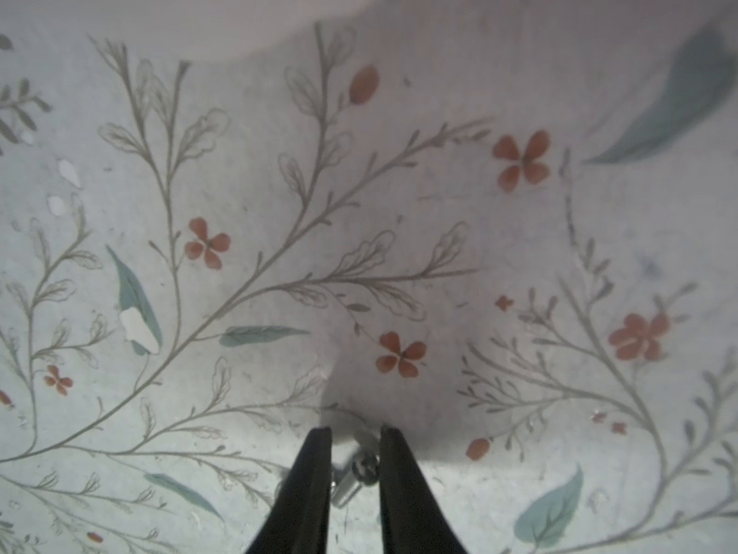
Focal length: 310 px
What distance is the screw located at (362, 474) from the camera at in centimetres? Round it.
Answer:
10 centimeters
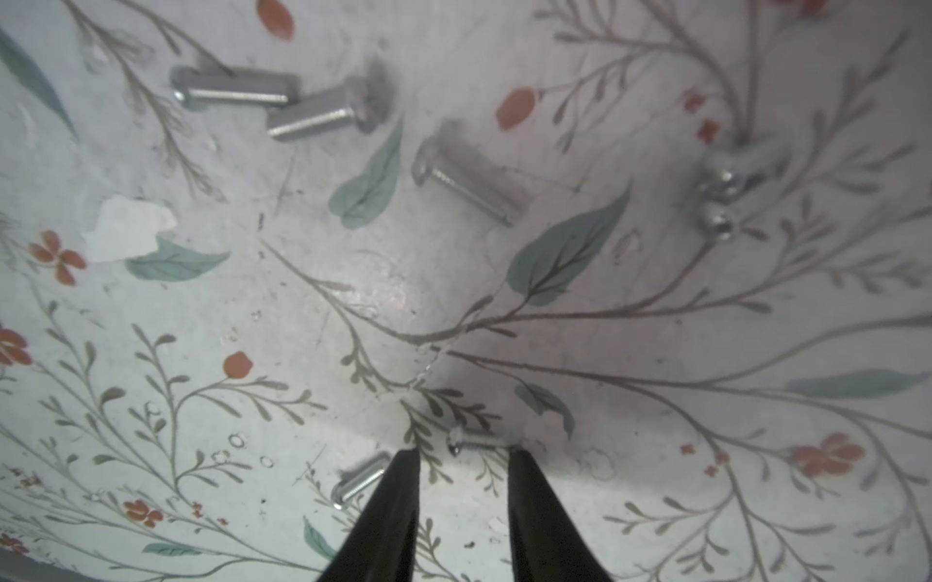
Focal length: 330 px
What distance is the screw located at (199, 88) from the camera at in centimetres? Round it.
Answer:
7 centimeters
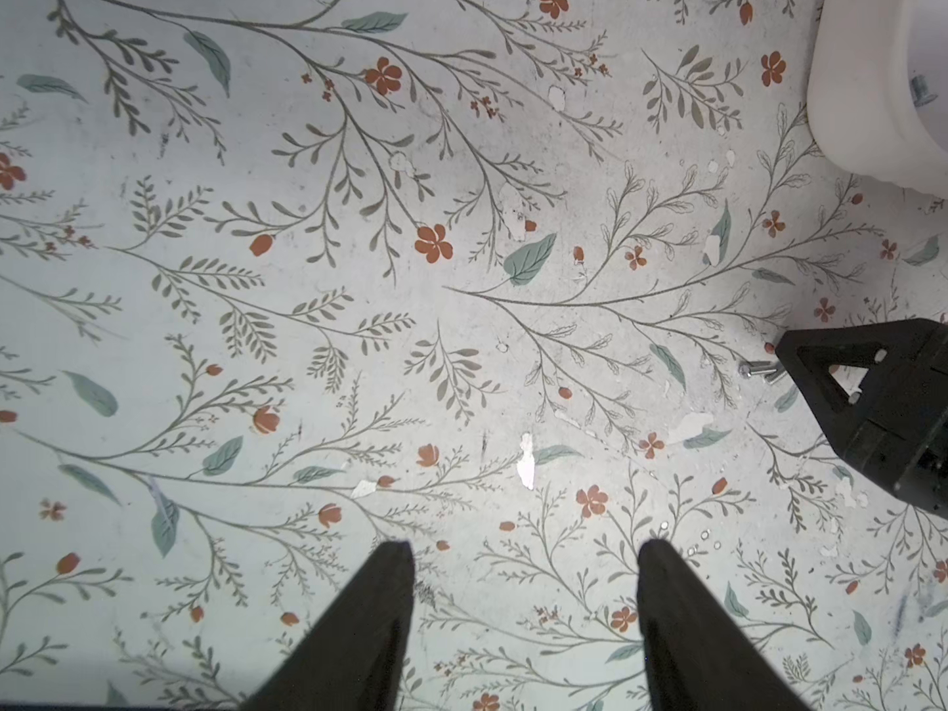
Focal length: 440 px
What distance is the small silver screw located at (927, 96) from the camera at in centimetres? Round it.
Answer:
26 centimeters
